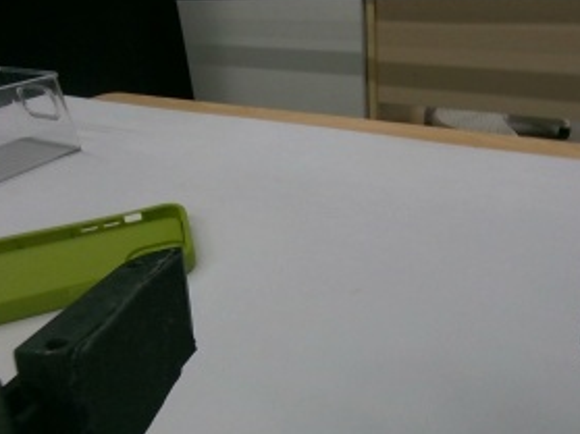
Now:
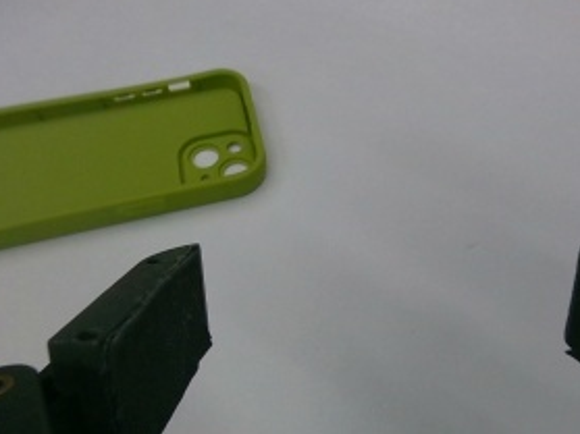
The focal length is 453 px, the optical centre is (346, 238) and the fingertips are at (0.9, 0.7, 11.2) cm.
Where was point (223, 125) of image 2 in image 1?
[164, 238]
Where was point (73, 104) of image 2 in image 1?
[47, 234]
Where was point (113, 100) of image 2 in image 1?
[79, 231]
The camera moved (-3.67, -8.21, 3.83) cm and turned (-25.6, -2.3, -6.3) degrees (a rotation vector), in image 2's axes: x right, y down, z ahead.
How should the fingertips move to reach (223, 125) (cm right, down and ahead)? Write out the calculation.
In image 1: (164, 238)
Lens distortion: small
Without the rotation = (164, 238) rotated by (25.6, 2.3, 6.3) degrees = (178, 1)
Parallax in y = 1 − 125 = -124 px
Pixels from centre = 1 − 238 = -237 px
Depth = (focal length × move down − pixels from centre × move ahead) / parallax = (453 × (-8.21) − (-237) × 3.83) / (-124) = (-3719.13 − (-907.71)) / (-124) = -2811.42 / (-124) = 22.7 cm
Right of the camera = (x − centre x) × depth / focal length = (223 − 346) × 22.7 / 453 = -6.2 cm
Down from the camera = (y − centre y) × depth / focal length = (125 − 238) × 22.7 / 453 = -5.7 cm
Offset = (right, down, depth) − fingertips = (-6.2, -5.7, 22.7) − (0.9, 0.7, 11.2) = (-7.1, -6.4, 11.5) cm
Is that point where the fingertips would close? no
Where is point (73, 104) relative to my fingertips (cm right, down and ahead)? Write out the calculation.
In image 1: (47, 234)
Lens distortion: small
Without the rotation = (47, 234) rotated by (25.6, 2.3, 6.3) degrees = (50, -18)
Parallax in y = -18 − 104 = -122 px
Pixels from centre = -18 − 238 = -256 px
Depth = (focal length × move down − pixels from centre × move ahead) / parallax = (453 × (-8.21) − (-256) × 3.83) / (-122) = (-3719.13 − (-980.48)) / (-122) = -2738.65 / (-122) = 22.4 cm
Right of the camera = (x − centre x) × depth / focal length = (73 − 346) × 22.4 / 453 = -13.5 cm
Down from the camera = (y − centre y) × depth / focal length = (104 − 238) × 22.4 / 453 = -6.6 cm
Offset = (right, down, depth) − fingertips = (-13.5, -6.6, 22.4) − (0.9, 0.7, 11.2) = (-14.4, -7.3, 11.2) cm
Is that point where the fingertips would close? no
